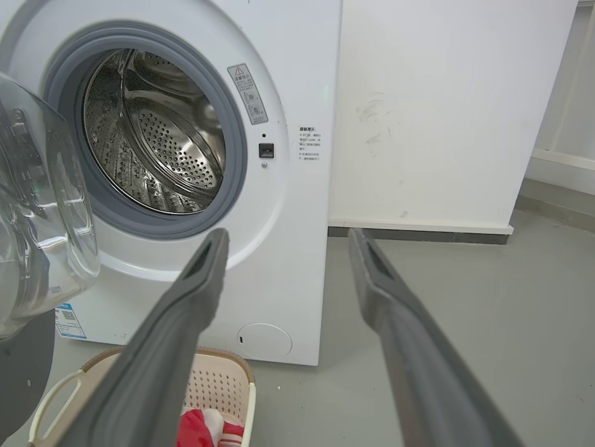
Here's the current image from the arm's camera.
In this image, is the spot at pixel [426, 366] over 10 centimetres away from the camera?
Answer: No.
In this picture, how far from the camera is the machine seen at [291, 248]? (in cm)
Answer: About 51 centimetres.
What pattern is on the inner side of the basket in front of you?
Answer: Rows of small holes
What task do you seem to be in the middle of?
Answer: Doing laundry
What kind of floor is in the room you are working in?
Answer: The floor is smooth, plain and grey.
